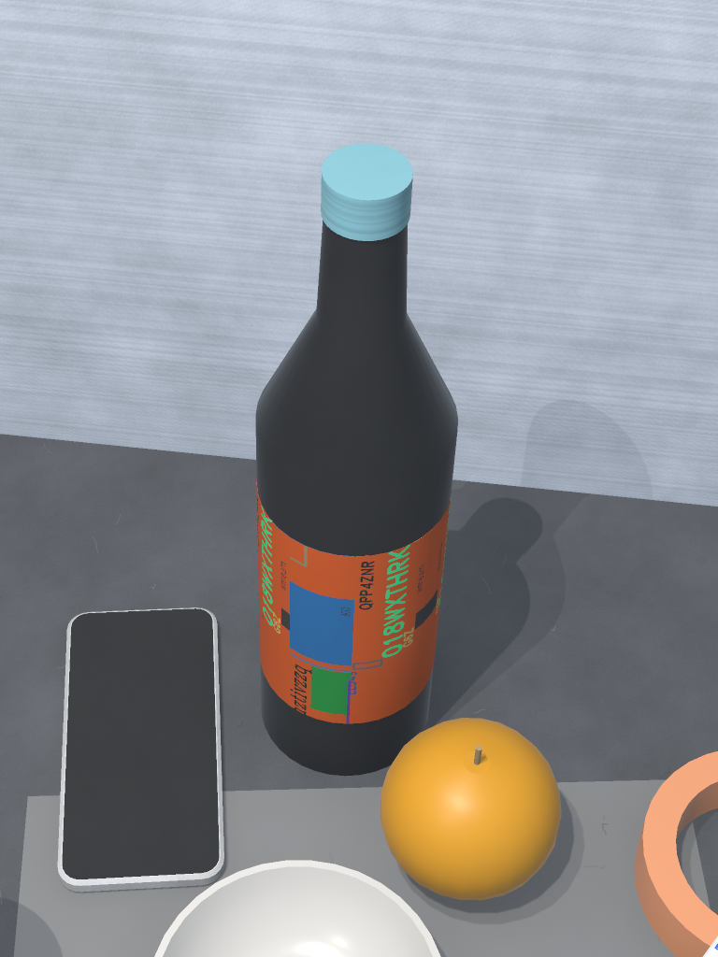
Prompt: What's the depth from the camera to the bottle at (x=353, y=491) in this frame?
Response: Around 25.3 inches.

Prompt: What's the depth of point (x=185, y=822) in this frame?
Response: Around 29.6 inches.

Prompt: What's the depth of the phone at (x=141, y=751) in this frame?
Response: Around 30.5 inches.

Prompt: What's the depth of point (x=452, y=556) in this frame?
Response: Around 34.1 inches.

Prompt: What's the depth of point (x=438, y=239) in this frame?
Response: Around 34.5 inches.

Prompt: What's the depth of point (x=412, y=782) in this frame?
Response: Around 27.9 inches.

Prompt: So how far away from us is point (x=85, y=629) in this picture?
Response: The depth is 32.2 inches.

